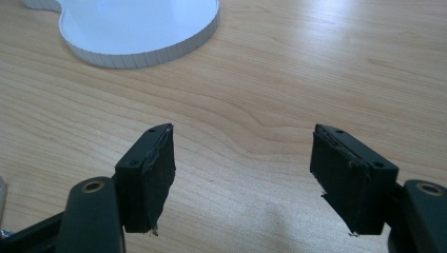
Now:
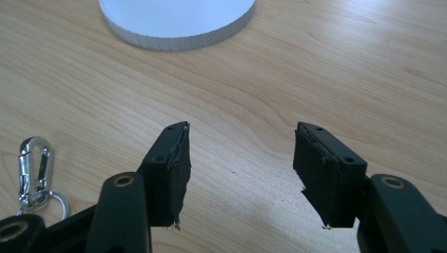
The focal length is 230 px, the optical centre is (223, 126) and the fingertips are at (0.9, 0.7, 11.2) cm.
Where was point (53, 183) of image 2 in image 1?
[5, 222]
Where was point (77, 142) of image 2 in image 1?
[35, 172]
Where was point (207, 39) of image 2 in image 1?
[172, 52]
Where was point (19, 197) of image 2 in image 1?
out of view
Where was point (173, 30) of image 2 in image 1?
[137, 46]
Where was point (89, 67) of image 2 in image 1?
[49, 93]
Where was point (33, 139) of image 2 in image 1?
out of view
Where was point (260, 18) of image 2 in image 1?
[225, 29]
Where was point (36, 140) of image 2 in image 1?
out of view
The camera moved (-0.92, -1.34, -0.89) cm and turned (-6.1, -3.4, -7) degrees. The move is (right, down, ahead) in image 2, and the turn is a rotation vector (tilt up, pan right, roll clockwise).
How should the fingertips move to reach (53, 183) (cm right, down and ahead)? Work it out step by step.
Match in image 1: (5, 222)
Lens distortion: small
Without the rotation = (5, 222) rotated by (6.1, 3.4, 7) degrees = (28, 166)
Parallax in x = 28 - 53 = -25 px
Pixels from centre = 28 - 223 = -195 px
Depth = (focal length × move right - pixels from centre × move ahead) / parallax = (230 × (-0.92) - (-195) × (-0.89)) / (-25) = (-211.6 - 173.55) / (-25) = -385.15 / (-25) = 15.4 cm
Right of the camera = (x - centre x) × depth / focal length = (53 - 223) × 15.4 / 230 = -11.4 cm
Down from the camera = (y - centre y) × depth / focal length = (183 - 126) × 15.4 / 230 = 3.8 cm
Offset = (right, down, depth) - fingertips = (-11.4, 3.8, 15.4) - (0.9, 0.7, 11.2) = (-12.3, 3.1, 4.2) cm
Between the fingers? no
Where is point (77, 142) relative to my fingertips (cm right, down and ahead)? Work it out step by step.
Match in image 1: (35, 172)
Lens distortion: small
Without the rotation = (35, 172) rotated by (6.1, 3.4, 7) degrees = (56, 125)
Parallax in x = 56 - 77 = -21 px
Pixels from centre = 56 - 223 = -167 px
Depth = (focal length × move right - pixels from centre × move ahead) / parallax = (230 × (-0.92) - (-167) × (-0.89)) / (-21) = (-211.6 - 148.63) / (-21) = -360.23 / (-21) = 17.2 cm
Right of the camera = (x - centre x) × depth / focal length = (77 - 223) × 17.2 / 230 = -10.9 cm
Down from the camera = (y - centre y) × depth / focal length = (142 - 126) × 17.2 / 230 = 1.2 cm
Offset = (right, down, depth) - fingertips = (-10.9, 1.2, 17.2) - (0.9, 0.7, 11.2) = (-11.8, 0.5, 6.0) cm
Between the fingers? no
